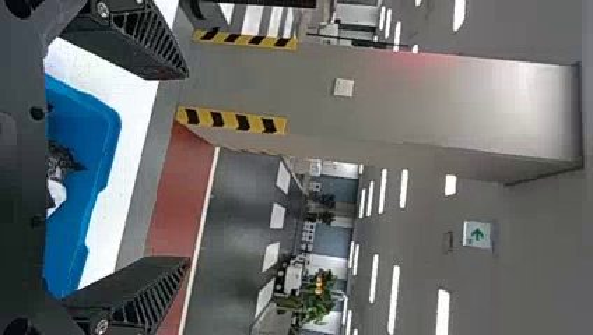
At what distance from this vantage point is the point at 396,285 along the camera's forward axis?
18.870 feet

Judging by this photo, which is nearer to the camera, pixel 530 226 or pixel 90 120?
pixel 90 120

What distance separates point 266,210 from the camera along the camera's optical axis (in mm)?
5861

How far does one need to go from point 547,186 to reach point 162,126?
274.5cm

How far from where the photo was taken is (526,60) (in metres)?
2.577

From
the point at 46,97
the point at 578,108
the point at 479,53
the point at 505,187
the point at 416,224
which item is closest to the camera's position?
the point at 46,97

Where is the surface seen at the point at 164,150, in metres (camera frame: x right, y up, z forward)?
(-0.989, 0.116, 2.186)

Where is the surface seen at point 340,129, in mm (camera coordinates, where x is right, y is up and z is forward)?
(261, 247, 2027)

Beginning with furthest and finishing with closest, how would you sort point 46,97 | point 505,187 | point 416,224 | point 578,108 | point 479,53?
point 416,224
point 479,53
point 505,187
point 578,108
point 46,97

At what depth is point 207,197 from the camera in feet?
10.225

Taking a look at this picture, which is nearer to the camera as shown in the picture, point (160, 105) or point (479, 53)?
point (160, 105)

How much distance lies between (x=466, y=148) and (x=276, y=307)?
725.4 centimetres

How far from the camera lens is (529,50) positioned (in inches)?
100.31

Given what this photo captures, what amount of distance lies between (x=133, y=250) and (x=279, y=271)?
6860mm

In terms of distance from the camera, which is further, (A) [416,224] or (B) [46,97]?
(A) [416,224]

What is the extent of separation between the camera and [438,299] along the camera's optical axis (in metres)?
3.789

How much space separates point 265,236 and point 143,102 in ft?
18.700

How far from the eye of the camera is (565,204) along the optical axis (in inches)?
76.94

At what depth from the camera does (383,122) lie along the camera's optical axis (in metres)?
2.016

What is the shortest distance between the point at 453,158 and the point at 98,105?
2.195 metres

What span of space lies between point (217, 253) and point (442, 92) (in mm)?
2918

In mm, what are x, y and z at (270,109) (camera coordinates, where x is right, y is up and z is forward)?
(-211, 390, 2092)

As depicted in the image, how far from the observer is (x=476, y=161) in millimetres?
2132
